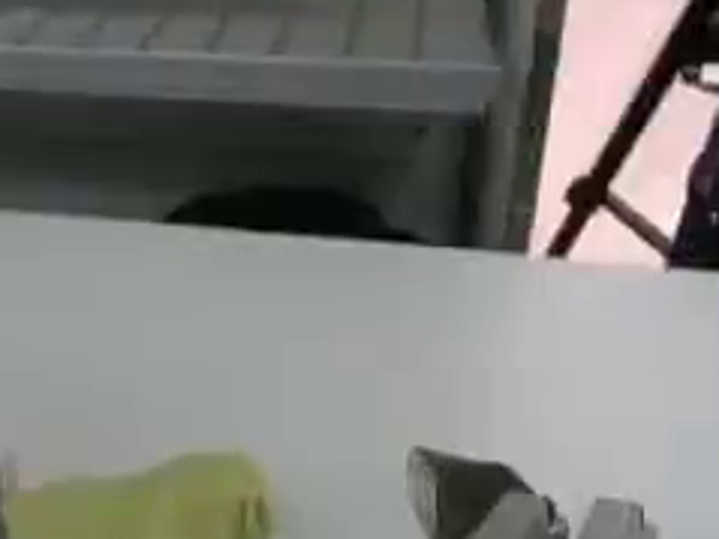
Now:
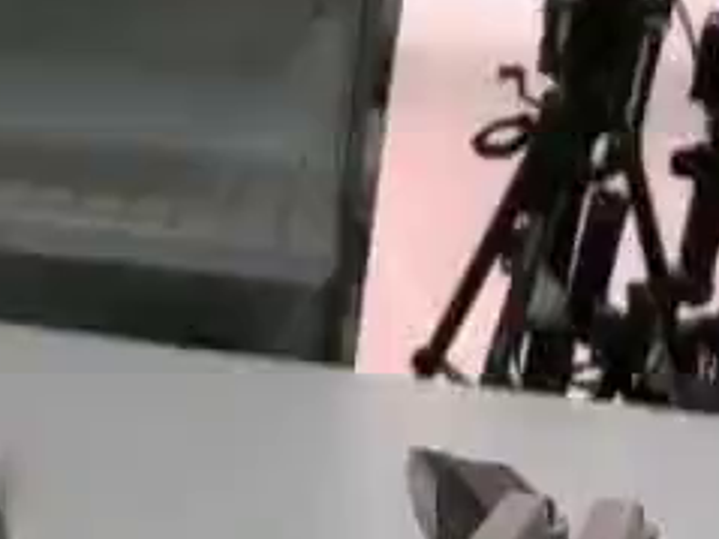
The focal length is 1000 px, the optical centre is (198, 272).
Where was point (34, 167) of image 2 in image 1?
out of view
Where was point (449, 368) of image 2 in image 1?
[618, 207]
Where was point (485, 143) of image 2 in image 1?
out of view
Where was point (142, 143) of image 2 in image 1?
out of view
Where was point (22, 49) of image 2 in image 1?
out of view
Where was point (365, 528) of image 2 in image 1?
out of view
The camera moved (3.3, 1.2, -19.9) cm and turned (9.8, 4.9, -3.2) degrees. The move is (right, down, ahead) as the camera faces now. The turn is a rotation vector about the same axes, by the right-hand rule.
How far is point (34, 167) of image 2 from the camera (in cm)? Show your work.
Same point in image 1: out of view, so can't triangulate
Depth ≈ 125.3 cm
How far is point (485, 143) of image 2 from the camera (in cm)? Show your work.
Same point in image 1: out of view, so can't triangulate
Depth ≈ 125.9 cm
